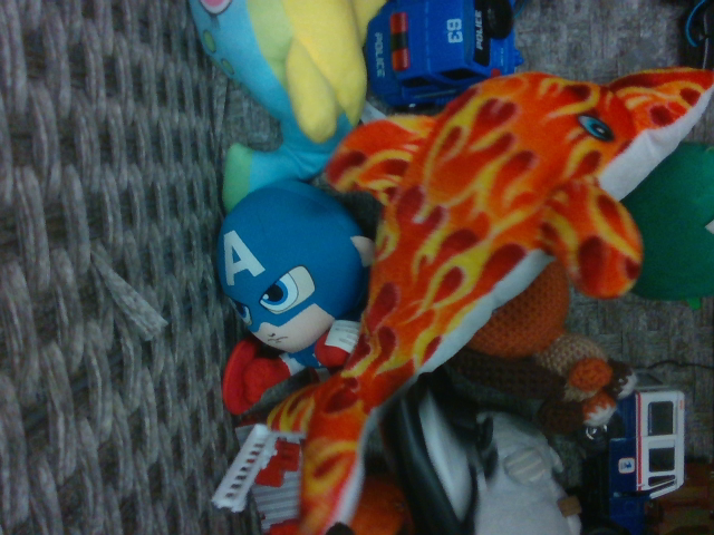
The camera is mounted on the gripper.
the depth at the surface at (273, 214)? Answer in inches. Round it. 12 in
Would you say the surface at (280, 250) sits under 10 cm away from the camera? no
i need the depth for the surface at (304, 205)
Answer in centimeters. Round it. 30 cm
